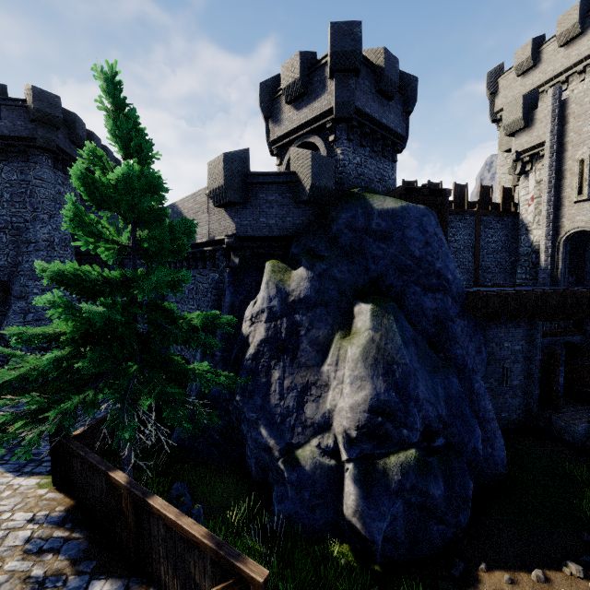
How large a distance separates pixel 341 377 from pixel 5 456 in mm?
9541

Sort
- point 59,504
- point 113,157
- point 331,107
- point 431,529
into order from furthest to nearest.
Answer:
point 113,157, point 331,107, point 431,529, point 59,504

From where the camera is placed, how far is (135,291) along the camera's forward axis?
7363mm

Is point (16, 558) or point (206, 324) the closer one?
point (16, 558)

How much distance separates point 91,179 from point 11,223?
1624 centimetres

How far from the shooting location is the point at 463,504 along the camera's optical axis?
7.69 m

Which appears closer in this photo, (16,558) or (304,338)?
(16,558)

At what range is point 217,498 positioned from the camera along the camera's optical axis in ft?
29.2

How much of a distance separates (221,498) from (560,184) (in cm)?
2280

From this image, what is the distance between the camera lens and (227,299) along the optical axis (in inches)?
487

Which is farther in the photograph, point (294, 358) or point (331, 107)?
point (331, 107)

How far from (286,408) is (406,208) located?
905 centimetres

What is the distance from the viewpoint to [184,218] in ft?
23.9

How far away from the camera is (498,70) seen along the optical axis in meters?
24.5

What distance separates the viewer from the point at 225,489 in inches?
372

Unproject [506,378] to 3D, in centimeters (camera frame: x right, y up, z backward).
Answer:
(886, -350, -1236)

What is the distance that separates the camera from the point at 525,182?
61.8ft

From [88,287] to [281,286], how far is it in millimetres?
5665

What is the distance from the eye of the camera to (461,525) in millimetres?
7480

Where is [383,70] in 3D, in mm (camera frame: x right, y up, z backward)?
(4177, 10540, -13852)

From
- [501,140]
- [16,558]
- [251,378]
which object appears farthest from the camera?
[501,140]

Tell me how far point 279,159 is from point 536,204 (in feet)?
52.4

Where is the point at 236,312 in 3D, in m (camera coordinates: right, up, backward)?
(-2.40, -0.70, -12.09)
